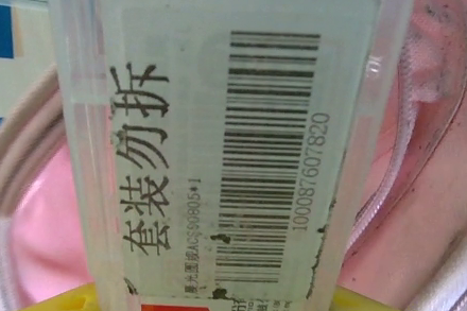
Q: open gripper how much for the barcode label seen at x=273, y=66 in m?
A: 0.012m
